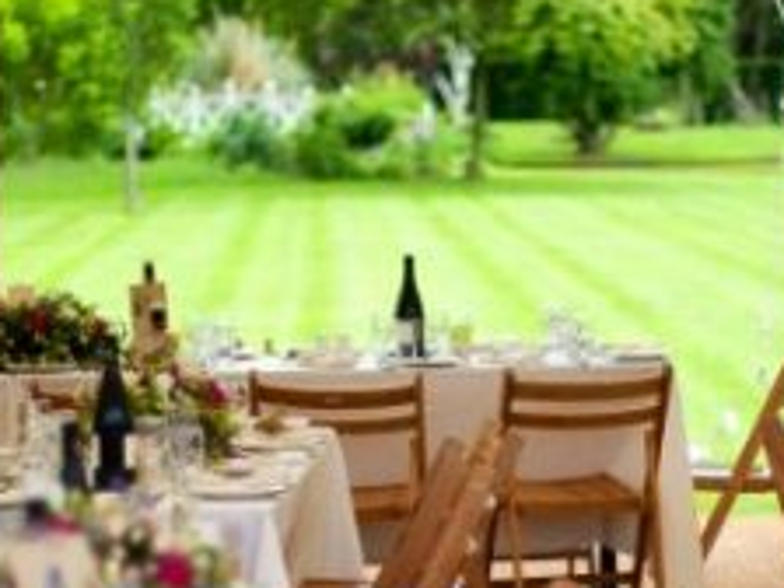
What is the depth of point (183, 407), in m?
7.941
